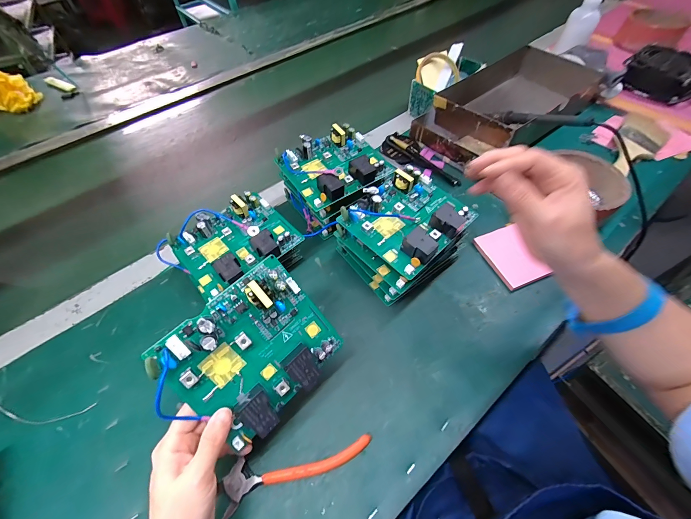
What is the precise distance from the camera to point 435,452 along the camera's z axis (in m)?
0.29

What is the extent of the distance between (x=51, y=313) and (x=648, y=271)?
107.41 inches

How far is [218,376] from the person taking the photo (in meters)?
0.25

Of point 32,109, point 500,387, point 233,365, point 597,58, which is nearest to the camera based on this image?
point 233,365

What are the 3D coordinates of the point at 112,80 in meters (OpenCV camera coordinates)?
(-0.599, -0.459, 0.767)

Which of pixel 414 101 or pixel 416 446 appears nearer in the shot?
pixel 416 446

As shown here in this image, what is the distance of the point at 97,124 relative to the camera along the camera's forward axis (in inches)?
25.45

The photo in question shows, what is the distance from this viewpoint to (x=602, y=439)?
765 mm

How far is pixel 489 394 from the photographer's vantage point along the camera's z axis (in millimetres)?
317

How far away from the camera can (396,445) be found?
29.2 centimetres

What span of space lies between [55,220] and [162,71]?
0.53 m

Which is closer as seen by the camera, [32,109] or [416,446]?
[416,446]

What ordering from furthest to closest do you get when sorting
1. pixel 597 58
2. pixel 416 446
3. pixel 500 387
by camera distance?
pixel 597 58 > pixel 500 387 > pixel 416 446

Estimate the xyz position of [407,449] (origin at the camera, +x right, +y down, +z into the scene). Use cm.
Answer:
(6.1, 18.4, 29.0)

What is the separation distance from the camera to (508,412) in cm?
47.2

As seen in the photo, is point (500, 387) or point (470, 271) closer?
point (500, 387)

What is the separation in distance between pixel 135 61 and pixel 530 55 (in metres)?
0.99

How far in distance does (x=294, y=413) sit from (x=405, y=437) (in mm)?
115

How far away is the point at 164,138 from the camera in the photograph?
613 millimetres

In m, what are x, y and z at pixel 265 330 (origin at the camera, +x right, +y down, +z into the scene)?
(-0.073, 0.065, 0.272)

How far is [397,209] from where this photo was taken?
1.158 ft

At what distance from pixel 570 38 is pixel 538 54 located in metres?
0.08

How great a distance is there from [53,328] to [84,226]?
177mm
